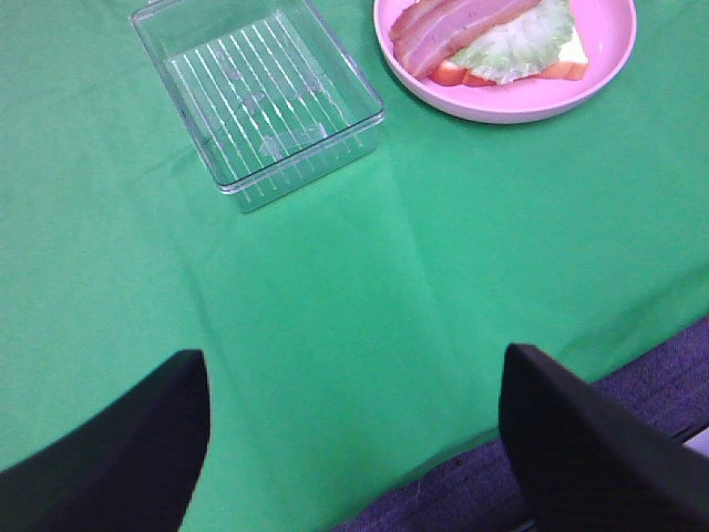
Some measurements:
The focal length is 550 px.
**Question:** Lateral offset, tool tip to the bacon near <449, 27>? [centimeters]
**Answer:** 8 centimeters to the right

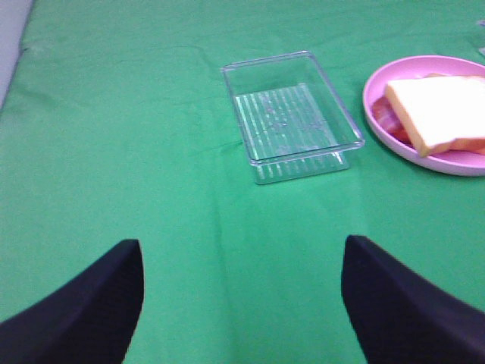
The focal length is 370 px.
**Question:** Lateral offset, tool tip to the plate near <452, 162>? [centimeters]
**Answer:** 24 centimeters to the right

